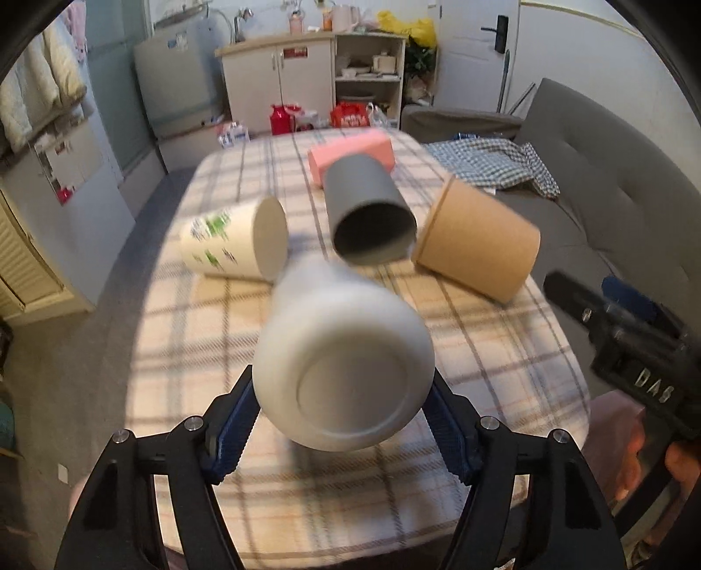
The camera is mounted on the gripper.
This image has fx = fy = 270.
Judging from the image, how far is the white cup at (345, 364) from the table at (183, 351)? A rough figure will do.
It comes to 17 cm.

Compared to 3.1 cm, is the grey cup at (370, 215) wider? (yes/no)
Yes

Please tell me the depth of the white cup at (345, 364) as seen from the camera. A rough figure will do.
The white cup at (345, 364) sits about 9 cm away.

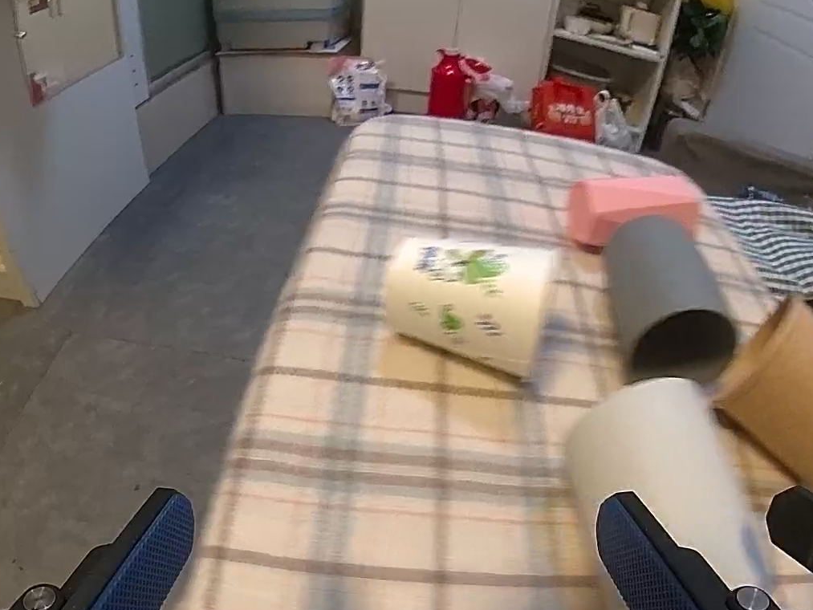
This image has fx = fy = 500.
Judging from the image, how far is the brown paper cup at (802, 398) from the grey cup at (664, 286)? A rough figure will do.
It comes to 10 cm.

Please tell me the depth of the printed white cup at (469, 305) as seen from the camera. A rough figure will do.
The printed white cup at (469, 305) sits about 23 cm away.

